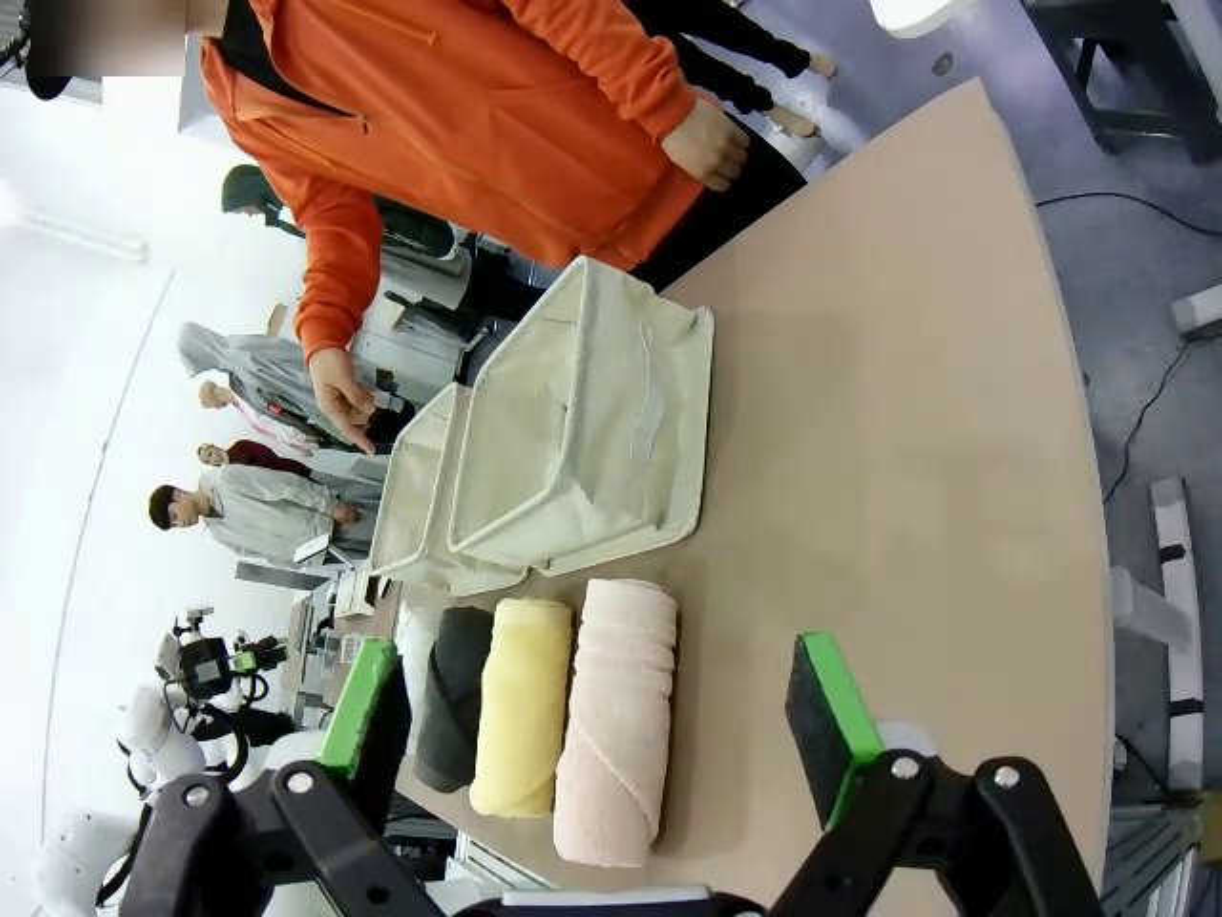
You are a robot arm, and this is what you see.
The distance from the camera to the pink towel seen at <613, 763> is 0.462 m.
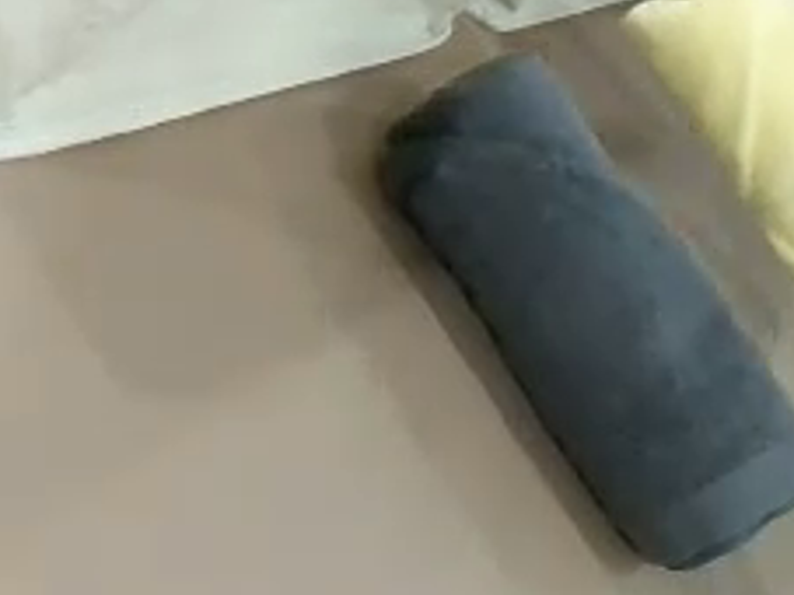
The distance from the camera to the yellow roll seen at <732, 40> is 0.606 m.
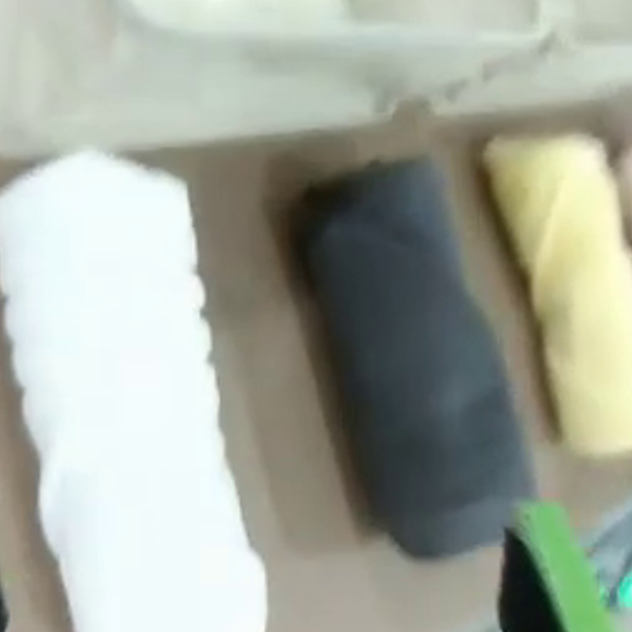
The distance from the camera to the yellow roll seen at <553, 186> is 0.565 m.
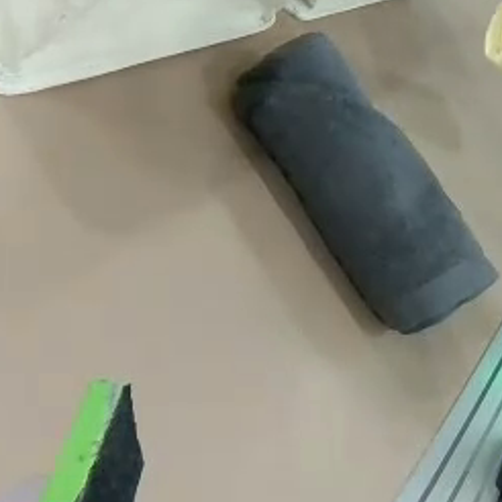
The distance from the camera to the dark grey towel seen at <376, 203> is 0.467 m.
